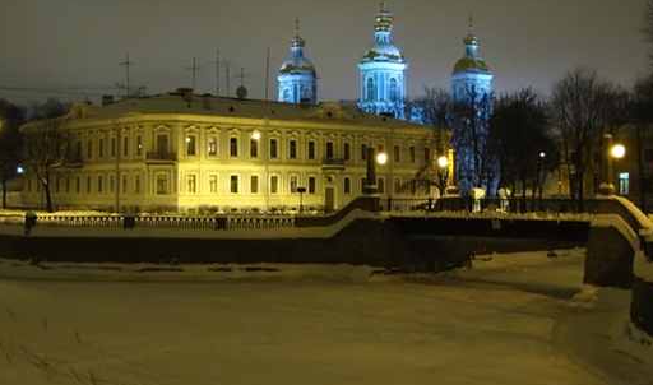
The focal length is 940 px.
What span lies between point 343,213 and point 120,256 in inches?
426

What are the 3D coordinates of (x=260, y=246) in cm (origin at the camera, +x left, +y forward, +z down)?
(311, 4444, 255)

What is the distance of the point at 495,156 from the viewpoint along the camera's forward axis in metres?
77.5

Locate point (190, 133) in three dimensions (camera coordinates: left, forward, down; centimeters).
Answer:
(1078, 7420, -470)

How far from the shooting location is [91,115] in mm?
79282

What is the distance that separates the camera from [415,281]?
4449 cm

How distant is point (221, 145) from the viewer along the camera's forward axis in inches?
2967

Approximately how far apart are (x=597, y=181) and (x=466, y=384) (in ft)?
202

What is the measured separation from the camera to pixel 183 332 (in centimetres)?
2834

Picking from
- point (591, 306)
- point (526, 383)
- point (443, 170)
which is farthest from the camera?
point (443, 170)

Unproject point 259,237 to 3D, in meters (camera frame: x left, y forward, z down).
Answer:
(3.17, 44.51, 2.13)

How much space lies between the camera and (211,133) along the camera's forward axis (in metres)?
75.0

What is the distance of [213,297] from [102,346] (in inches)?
430

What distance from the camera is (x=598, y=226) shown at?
36.7 metres

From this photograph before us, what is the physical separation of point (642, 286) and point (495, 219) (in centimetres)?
1558

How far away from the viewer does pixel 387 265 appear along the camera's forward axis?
44964 millimetres

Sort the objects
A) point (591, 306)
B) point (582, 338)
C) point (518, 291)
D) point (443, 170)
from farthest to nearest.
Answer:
point (443, 170)
point (518, 291)
point (591, 306)
point (582, 338)

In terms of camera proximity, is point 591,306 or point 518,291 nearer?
point 591,306

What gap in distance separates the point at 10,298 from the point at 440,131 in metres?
46.1

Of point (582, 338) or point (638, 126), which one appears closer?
point (582, 338)

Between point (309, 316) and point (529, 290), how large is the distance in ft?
43.2

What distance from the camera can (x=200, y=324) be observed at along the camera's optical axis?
29800mm

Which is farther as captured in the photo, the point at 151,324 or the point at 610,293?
the point at 610,293
